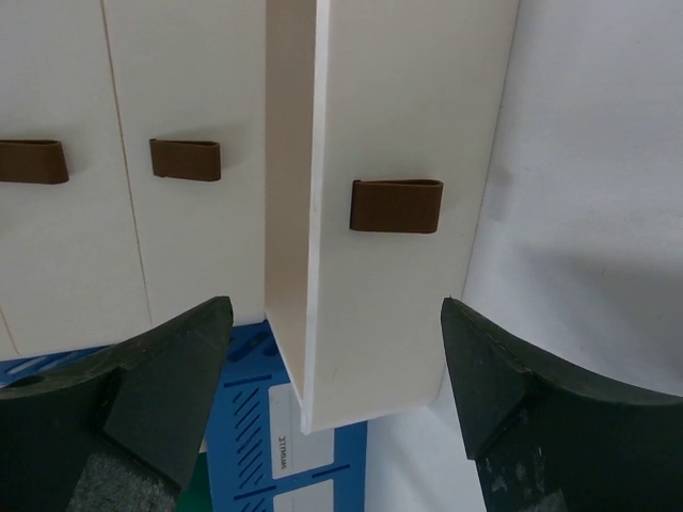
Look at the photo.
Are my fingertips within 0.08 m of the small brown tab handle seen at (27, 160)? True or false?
false
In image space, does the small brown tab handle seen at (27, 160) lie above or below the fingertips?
above
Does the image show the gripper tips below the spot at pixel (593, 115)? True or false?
true
